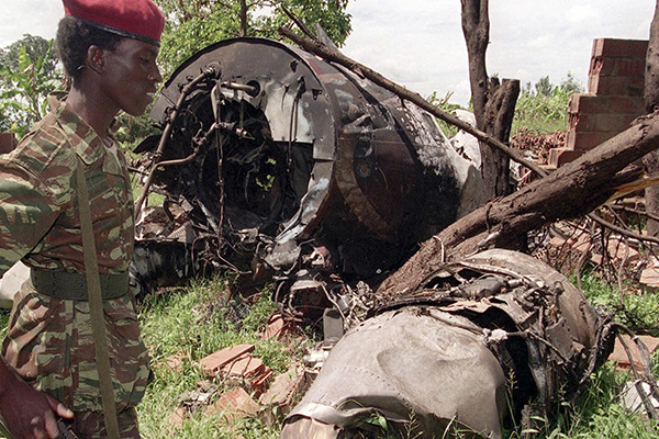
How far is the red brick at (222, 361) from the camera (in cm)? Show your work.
Endpoints: (203, 373), (252, 344)
Real span ≈ 37.5 cm
Apparent span = √((252 - 203)² + (373 - 344)²) = 57 px
Focal length ≈ 560 px
Distance = focal length × real span / apparent span = 560 × 37.5 / 57 = 368.4 cm
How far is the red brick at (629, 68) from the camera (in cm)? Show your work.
Endpoints: (614, 66), (644, 66)
Real span ≈ 34.3 cm
Apparent span = 644 - 614 = 30 px
Distance = focal length × real span / apparent span = 560 × 34.3 / 30 = 640.3 cm
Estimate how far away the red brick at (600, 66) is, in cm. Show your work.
Endpoints: (589, 66), (615, 66)
Real span ≈ 29.4 cm
Apparent span = 615 - 589 = 26 px
Distance = focal length × real span / apparent span = 560 × 29.4 / 26 = 633.2 cm
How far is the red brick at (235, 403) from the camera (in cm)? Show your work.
Endpoints: (206, 408), (260, 408)
Real span ≈ 29.8 cm
Apparent span = 260 - 206 = 54 px
Distance = focal length × real span / apparent span = 560 × 29.8 / 54 = 309.0 cm
